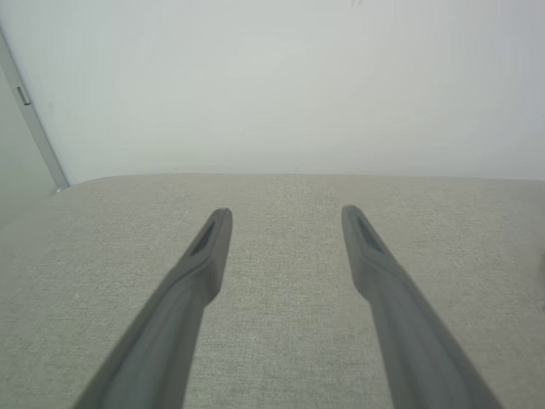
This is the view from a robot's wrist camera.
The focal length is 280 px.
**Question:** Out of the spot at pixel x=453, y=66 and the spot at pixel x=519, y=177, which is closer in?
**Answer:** The spot at pixel x=453, y=66, I think.

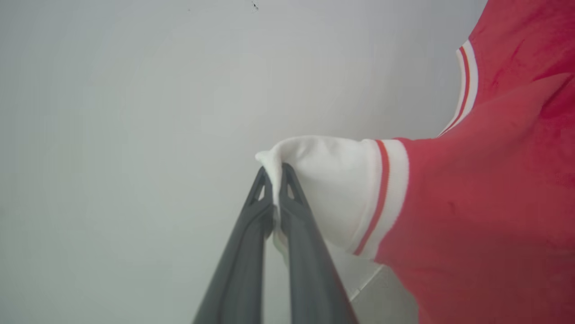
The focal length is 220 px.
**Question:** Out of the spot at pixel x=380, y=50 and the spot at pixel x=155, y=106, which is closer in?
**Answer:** The spot at pixel x=155, y=106, I think.

